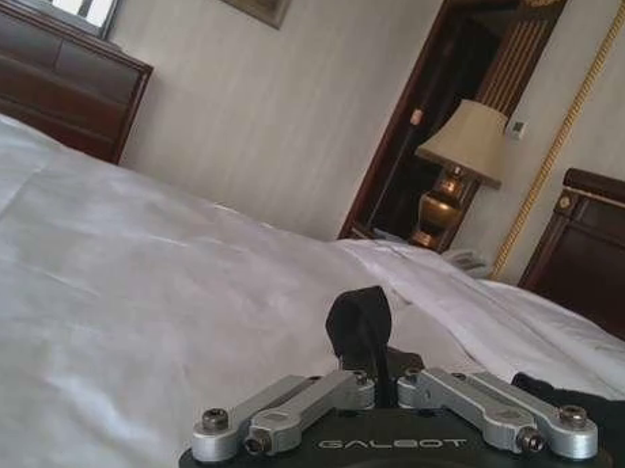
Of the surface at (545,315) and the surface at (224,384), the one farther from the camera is the surface at (545,315).
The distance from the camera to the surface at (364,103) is 11.9 ft.
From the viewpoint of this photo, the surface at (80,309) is 1.8 ft away.
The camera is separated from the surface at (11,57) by 8.1 ft.
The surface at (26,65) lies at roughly 8.2 ft from the camera.
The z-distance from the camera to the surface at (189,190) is 11.2 ft.
